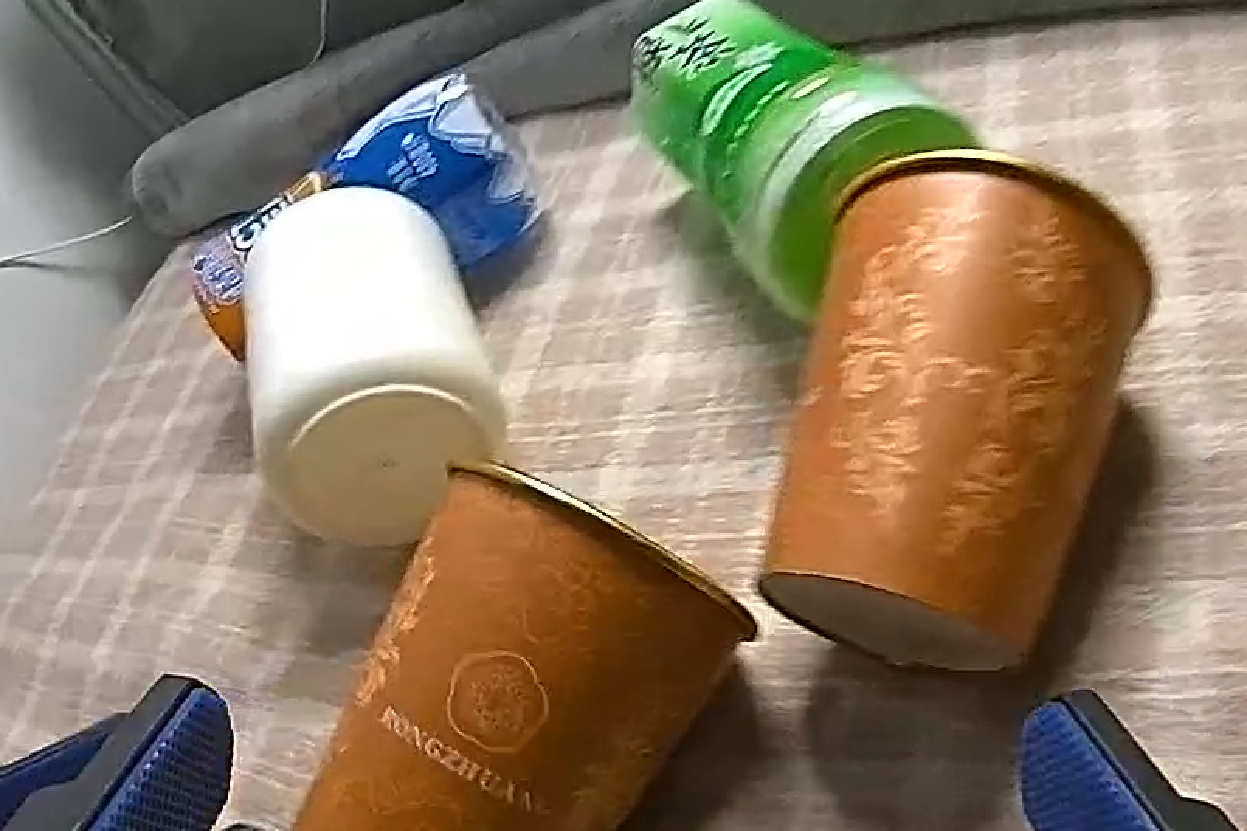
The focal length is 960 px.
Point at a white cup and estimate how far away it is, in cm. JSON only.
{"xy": [376, 389], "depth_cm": 22.8}
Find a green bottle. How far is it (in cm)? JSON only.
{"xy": [746, 103], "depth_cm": 22.5}
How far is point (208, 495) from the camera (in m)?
0.34
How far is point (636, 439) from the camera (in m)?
0.26
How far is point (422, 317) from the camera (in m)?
0.25
